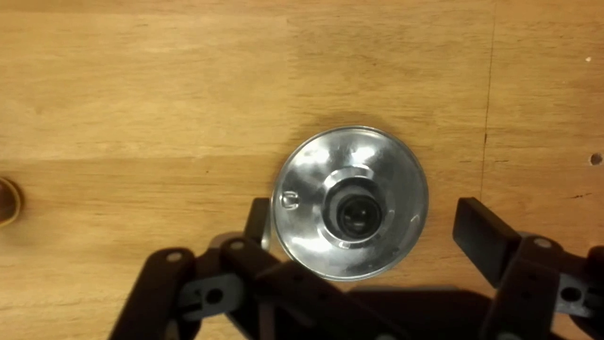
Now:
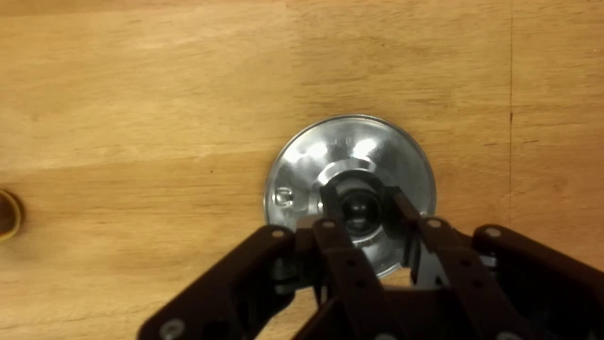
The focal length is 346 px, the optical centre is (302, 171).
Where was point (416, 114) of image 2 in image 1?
[400, 130]
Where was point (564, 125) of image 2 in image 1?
[532, 148]
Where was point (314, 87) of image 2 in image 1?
[308, 98]
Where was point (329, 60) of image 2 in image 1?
[323, 74]
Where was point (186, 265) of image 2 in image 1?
hidden
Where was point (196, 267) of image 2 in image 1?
hidden
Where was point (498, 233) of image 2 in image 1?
on the gripper
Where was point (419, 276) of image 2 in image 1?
on the gripper
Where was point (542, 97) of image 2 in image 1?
[514, 122]
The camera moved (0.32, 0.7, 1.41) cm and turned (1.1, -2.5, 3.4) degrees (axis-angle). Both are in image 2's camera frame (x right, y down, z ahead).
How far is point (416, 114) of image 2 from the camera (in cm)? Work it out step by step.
Same point in image 1: (400, 130)
Lens distortion: small
Without the rotation = (400, 130) rotated by (-1.1, 2.5, -3.4) degrees = (414, 130)
Disparity in y = 130 − 114 = 16 px
Pixels from centre = 130 − 171 = -41 px
Depth = (focal length × move down − pixels from centre × move ahead) ÷ disparity = (346 × 0.7 − (-41) × 1.41) ÷ 16 = (242.2 − (-57.81)) ÷ 16 = 300.01 ÷ 16 = 18.8 cm
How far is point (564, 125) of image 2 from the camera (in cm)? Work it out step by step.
Same point in image 1: (532, 148)
Lens distortion: small
Without the rotation = (532, 148) rotated by (-1.1, 2.5, -3.4) degrees = (552, 140)
Disparity in y = 140 − 125 = 15 px
Pixels from centre = 140 − 171 = -31 px
Depth = (focal length × move down − pixels from centre × move ahead) ÷ disparity = (346 × 0.7 − (-31) × 1.41) ÷ 15 = (242.2 − (-43.71)) ÷ 15 = 285.91 ÷ 15 = 19.1 cm
